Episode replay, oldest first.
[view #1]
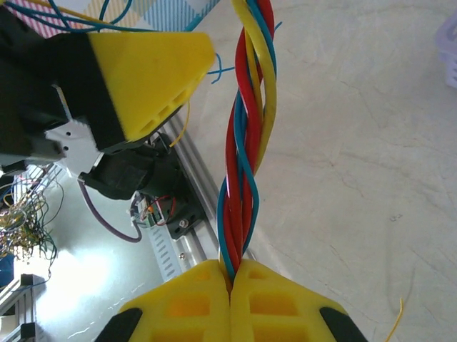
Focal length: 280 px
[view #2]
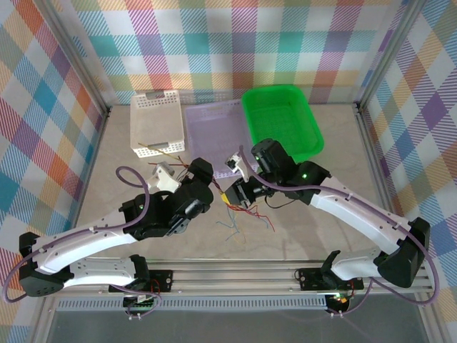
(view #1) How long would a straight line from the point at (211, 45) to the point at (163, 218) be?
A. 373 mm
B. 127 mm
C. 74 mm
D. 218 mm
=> A
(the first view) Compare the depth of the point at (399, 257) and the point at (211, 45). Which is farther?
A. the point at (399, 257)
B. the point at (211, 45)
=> A
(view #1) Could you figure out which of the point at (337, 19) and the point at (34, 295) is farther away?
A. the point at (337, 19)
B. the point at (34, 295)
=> B
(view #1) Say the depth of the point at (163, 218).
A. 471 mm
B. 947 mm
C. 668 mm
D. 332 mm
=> A
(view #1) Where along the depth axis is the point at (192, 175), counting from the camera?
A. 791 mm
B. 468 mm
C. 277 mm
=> B
